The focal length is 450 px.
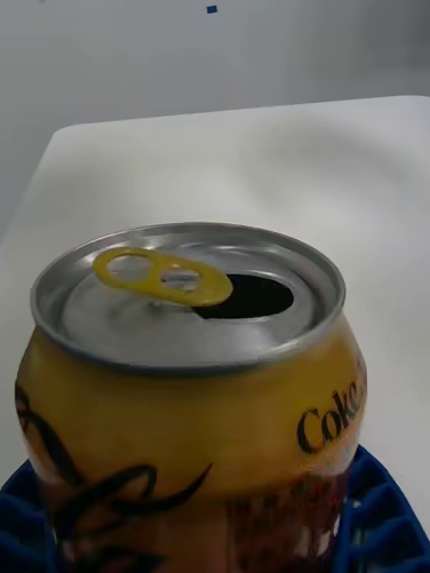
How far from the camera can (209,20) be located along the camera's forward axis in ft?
4.07

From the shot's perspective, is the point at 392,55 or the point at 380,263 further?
the point at 392,55

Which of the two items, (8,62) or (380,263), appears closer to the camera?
(380,263)

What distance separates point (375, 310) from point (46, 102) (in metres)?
1.30

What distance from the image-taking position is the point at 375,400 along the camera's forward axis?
22.1 cm

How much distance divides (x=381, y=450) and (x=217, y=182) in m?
0.34

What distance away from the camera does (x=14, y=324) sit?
28.2 centimetres

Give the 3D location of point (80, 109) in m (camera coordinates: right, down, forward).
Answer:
(-0.401, -0.528, 1.325)

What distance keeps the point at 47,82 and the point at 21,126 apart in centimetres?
15.6

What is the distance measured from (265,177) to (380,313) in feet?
0.82

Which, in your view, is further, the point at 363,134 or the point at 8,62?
the point at 8,62

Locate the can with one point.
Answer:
(191, 403)

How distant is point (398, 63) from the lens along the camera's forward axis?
1.36 m

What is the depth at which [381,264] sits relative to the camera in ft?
1.09

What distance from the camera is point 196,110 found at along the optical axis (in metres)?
1.37

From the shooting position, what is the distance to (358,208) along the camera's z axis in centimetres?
41.6

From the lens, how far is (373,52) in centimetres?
133.8

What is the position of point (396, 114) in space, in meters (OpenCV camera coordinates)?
(0.271, -0.257, 0.682)
